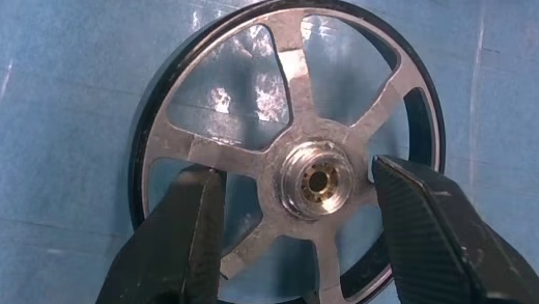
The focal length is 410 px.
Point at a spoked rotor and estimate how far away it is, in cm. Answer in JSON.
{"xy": [289, 182], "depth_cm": 9.9}
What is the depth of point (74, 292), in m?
0.112
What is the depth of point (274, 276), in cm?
11.5
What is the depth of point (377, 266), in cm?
11.7
